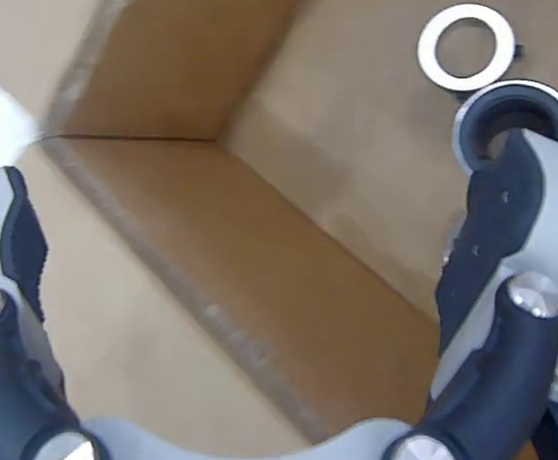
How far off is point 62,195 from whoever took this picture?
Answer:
221 millimeters
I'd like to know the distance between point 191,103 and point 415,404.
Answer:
213 millimeters
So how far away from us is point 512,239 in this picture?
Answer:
85 millimeters
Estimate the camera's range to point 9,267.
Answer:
89 millimeters
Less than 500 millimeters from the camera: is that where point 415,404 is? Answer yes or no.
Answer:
yes
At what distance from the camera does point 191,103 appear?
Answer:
301 millimeters
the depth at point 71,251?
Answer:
217 millimeters
